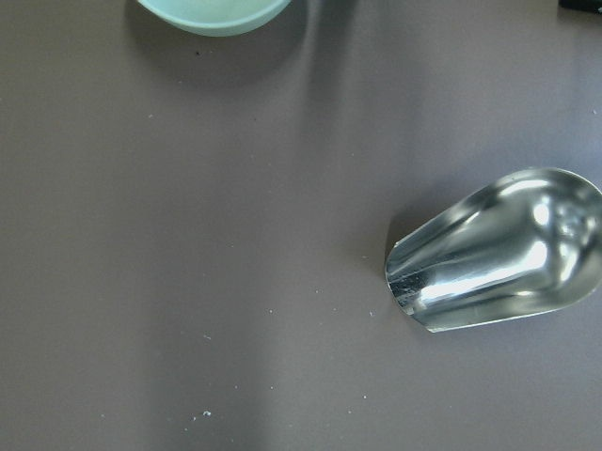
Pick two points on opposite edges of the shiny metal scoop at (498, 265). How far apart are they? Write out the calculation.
Physical span ≈ 9.5 cm
Opposite edges: (484, 187), (509, 319)
Apparent span = sqrt((509 - 484)^2 + (319 - 187)^2) = 134 px
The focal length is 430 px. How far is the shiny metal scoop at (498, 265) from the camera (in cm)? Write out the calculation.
Distance from the camera = focal length * physical span / apparent span = 430 * 9.5 / 134 = 30.5 cm
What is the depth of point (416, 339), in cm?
32.8
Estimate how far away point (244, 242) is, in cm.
32.7
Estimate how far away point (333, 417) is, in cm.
32.8
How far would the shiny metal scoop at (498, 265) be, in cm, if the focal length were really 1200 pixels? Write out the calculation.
Distance from the camera = focal length * physical span / apparent span = 1200 * 9.5 / 134 = 85.1 cm
